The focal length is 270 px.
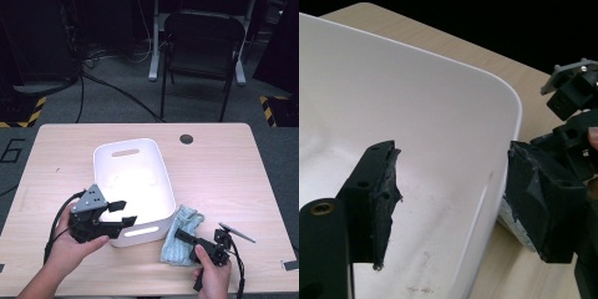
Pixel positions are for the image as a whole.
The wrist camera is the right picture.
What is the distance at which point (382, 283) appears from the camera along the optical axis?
0.743 ft

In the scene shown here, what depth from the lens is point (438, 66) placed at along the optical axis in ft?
0.695

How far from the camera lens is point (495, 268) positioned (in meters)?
0.252

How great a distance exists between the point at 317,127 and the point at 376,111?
0.093 meters

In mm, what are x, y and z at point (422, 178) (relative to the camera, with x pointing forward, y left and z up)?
(291, 28, -32)

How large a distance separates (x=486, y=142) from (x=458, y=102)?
41mm

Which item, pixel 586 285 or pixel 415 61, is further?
pixel 415 61

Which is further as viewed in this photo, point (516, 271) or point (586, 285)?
point (516, 271)

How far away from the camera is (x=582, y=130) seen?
0.805ft

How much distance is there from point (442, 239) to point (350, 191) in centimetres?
20.2

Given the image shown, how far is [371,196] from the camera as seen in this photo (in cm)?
7.5

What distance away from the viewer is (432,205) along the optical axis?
281 mm

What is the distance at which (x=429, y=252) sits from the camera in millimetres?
251

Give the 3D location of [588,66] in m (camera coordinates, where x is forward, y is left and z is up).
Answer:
(0.276, -0.138, 0.082)

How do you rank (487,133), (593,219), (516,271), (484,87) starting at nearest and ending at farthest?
(593,219)
(484,87)
(487,133)
(516,271)

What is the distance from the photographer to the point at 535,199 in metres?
0.091
